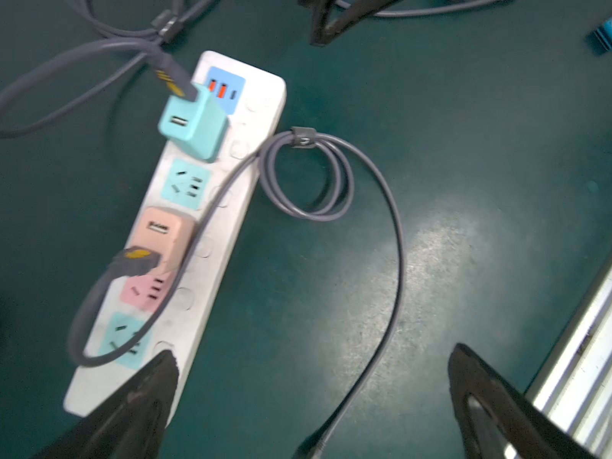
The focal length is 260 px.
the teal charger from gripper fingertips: 157 millimetres.
